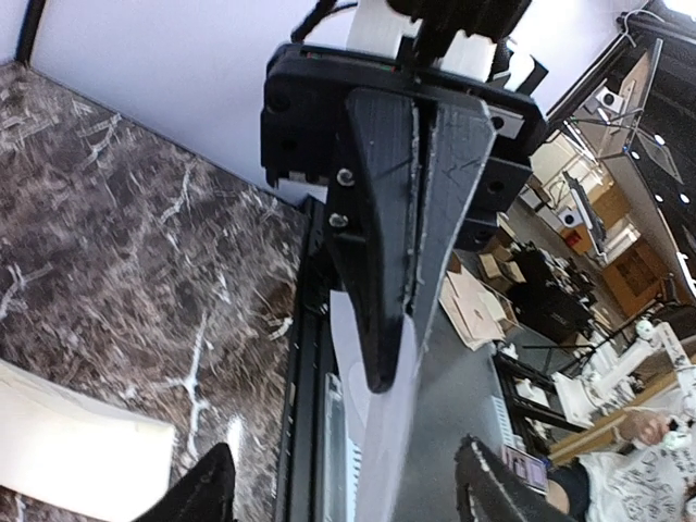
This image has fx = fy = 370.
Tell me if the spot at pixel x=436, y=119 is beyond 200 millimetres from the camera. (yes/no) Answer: No.
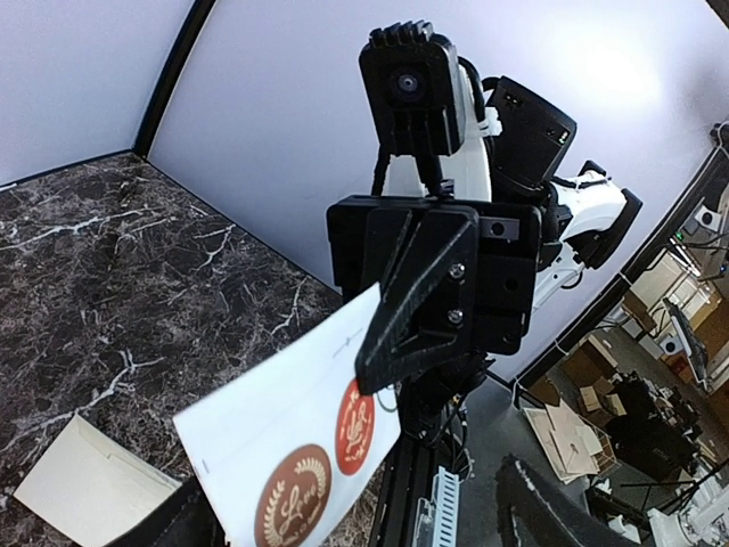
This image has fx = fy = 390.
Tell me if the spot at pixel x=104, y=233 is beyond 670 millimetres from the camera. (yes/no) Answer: No.
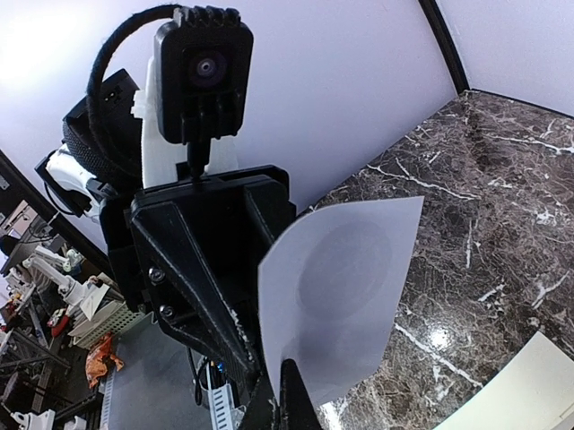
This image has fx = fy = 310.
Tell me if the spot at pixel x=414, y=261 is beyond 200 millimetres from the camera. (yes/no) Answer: Yes.
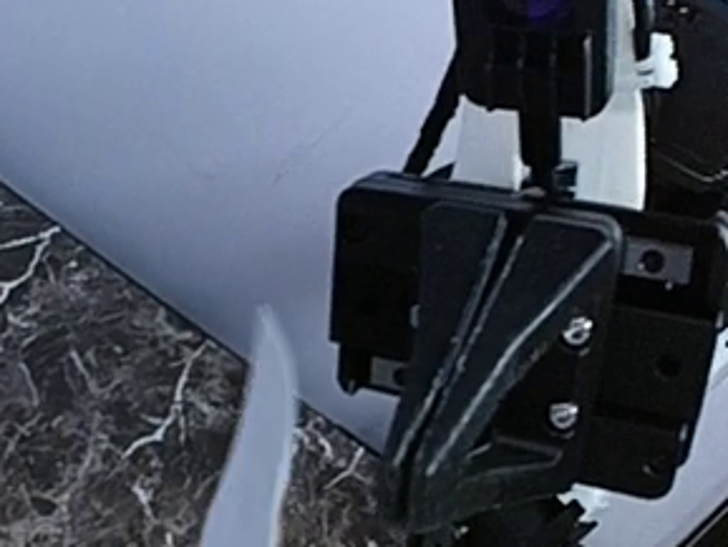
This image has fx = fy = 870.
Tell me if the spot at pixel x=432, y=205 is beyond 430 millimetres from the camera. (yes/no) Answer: No.
